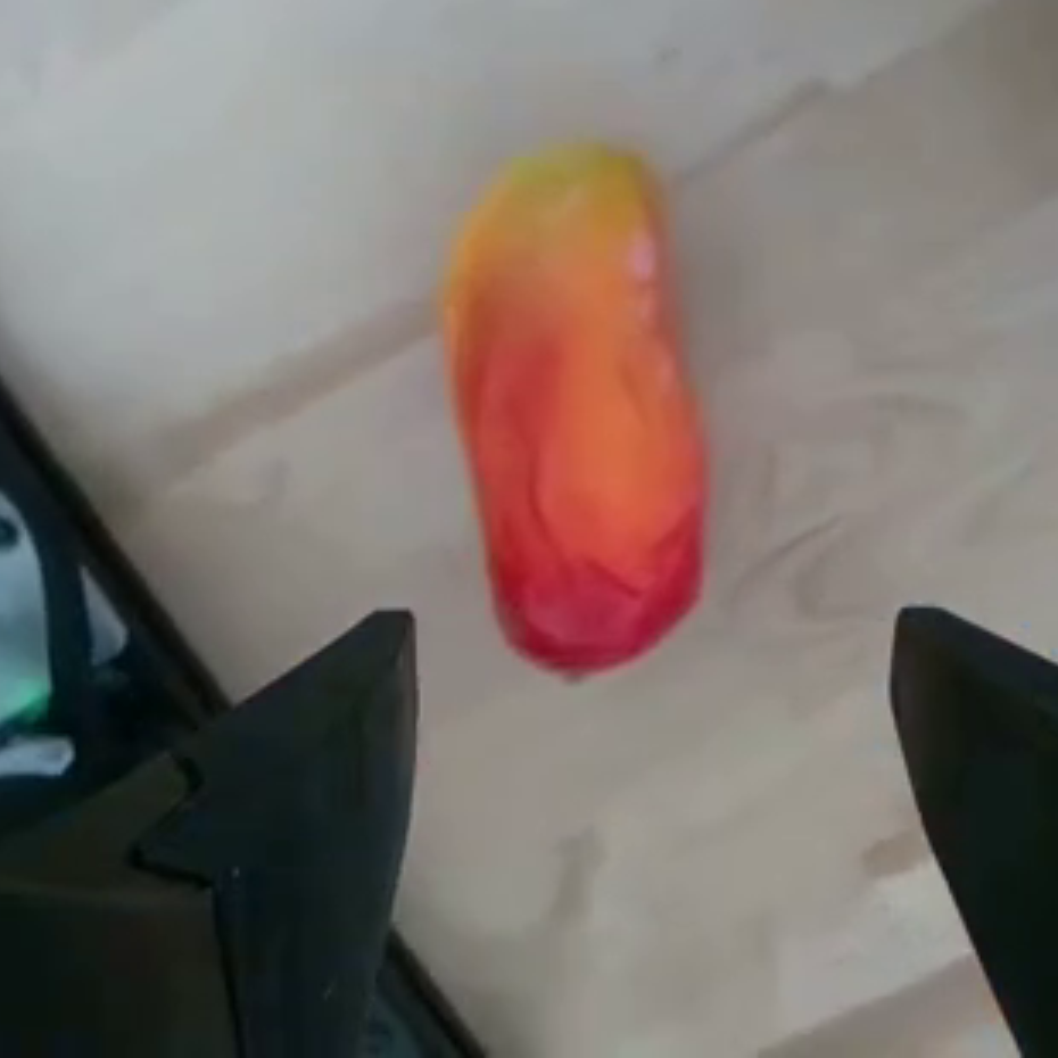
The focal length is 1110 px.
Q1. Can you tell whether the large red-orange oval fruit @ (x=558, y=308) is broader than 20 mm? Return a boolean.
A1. true

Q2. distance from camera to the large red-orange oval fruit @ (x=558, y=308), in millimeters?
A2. approx. 229 mm

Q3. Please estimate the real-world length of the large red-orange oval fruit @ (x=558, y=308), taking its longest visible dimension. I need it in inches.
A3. approx. 4.5 in

